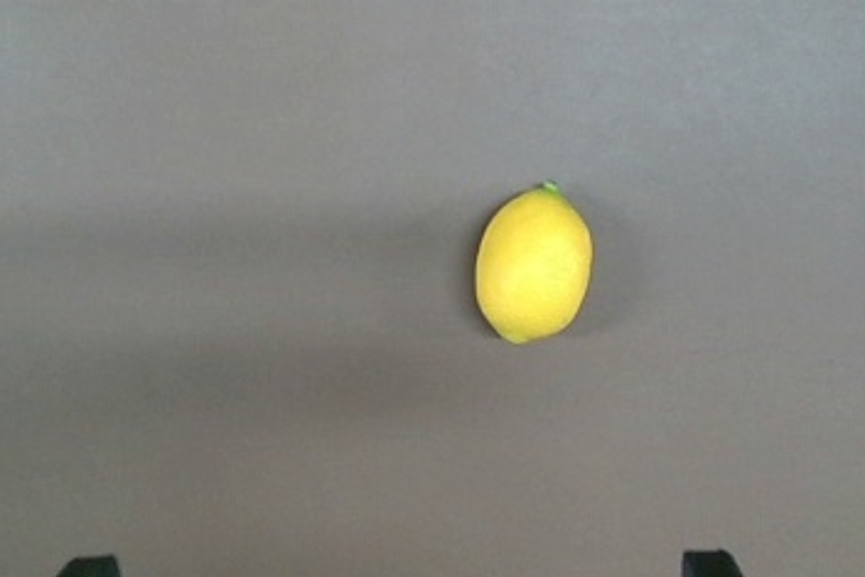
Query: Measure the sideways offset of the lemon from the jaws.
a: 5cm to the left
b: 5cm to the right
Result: b
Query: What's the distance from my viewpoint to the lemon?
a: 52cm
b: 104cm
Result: a
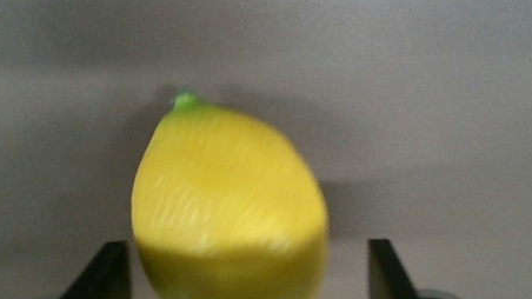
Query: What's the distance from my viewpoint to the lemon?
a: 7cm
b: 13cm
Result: b
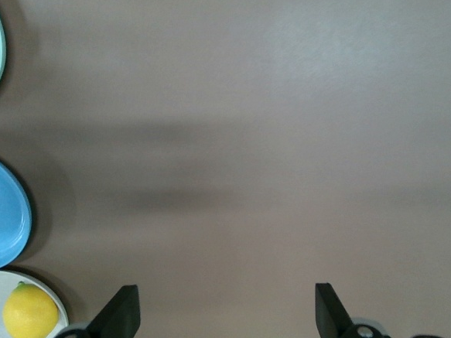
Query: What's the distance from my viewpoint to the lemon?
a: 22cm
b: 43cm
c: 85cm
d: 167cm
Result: b
